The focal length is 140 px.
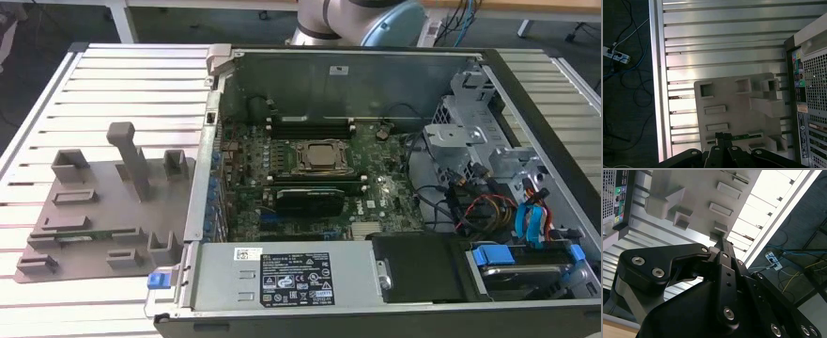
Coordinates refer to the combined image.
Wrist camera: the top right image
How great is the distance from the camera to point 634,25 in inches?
47.53

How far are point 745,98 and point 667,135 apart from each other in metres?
0.228

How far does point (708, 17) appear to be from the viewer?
380 millimetres

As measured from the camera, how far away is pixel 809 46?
0.993ft

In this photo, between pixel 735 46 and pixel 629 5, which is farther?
pixel 629 5

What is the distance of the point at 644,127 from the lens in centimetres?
116.5

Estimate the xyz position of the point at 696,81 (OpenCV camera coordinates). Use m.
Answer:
(-0.047, -0.011, 0.366)

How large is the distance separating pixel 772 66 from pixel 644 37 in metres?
1.187

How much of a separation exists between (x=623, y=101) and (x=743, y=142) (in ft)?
3.836

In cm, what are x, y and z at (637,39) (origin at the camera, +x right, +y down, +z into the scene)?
(-67.5, -40.5, 119.9)

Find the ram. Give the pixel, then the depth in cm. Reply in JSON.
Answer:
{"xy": [744, 137], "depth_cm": 35.2}

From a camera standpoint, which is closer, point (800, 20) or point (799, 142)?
point (799, 142)

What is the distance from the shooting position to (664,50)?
37.2 cm

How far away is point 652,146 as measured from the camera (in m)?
1.163

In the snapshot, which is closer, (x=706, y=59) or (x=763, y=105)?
(x=763, y=105)

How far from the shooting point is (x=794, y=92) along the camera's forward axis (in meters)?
0.362

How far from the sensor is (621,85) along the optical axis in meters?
1.173

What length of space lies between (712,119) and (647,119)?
1005 mm
